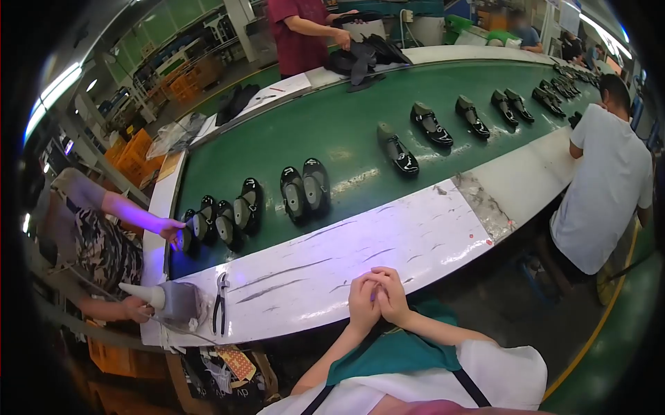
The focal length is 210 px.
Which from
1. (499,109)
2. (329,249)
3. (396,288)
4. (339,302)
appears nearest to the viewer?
(396,288)

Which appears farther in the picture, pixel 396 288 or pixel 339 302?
pixel 339 302

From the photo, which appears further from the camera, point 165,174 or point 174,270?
point 165,174

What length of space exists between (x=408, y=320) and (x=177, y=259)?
836 mm

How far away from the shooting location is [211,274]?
0.555m

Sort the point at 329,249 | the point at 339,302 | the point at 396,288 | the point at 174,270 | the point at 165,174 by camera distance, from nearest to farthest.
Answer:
the point at 396,288, the point at 339,302, the point at 329,249, the point at 174,270, the point at 165,174

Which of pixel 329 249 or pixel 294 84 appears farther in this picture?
pixel 294 84

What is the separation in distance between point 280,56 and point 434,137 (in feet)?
3.771

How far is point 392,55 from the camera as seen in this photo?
104.3 cm

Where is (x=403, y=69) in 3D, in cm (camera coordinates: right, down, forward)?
(34.3, -82.5, 107.0)

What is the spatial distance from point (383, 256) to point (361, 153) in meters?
0.408

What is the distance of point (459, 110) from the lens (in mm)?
792

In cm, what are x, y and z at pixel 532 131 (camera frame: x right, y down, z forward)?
(95.8, -37.6, 72.7)

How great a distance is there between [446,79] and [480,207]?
2.899 ft

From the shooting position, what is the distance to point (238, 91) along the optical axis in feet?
3.512

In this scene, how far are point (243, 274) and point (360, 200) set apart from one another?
0.424 meters

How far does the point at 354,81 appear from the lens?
40.96 inches

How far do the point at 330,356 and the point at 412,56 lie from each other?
1604 mm

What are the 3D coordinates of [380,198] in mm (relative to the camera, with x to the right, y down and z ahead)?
(105, -18, 655)

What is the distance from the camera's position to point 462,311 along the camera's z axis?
1027 millimetres

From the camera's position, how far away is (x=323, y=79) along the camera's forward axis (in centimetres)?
106.6

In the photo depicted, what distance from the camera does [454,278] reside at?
1.013 m

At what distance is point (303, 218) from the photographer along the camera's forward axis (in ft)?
2.174
